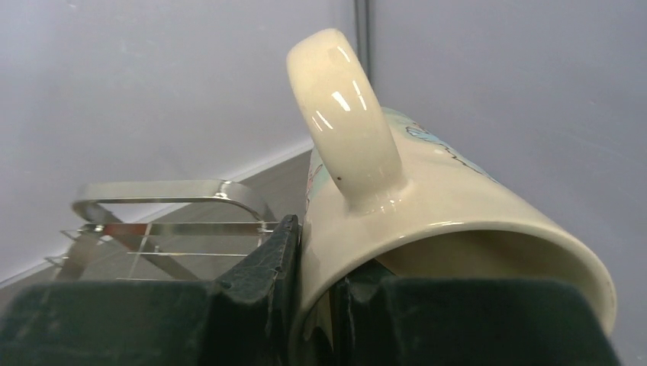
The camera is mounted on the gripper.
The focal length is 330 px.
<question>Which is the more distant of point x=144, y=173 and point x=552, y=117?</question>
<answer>point x=144, y=173</answer>
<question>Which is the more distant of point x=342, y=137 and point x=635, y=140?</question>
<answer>point x=635, y=140</answer>
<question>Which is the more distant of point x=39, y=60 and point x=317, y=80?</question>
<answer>point x=39, y=60</answer>
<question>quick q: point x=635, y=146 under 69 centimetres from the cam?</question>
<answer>yes</answer>
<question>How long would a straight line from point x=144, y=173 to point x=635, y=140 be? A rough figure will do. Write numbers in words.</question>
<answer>eighty centimetres</answer>
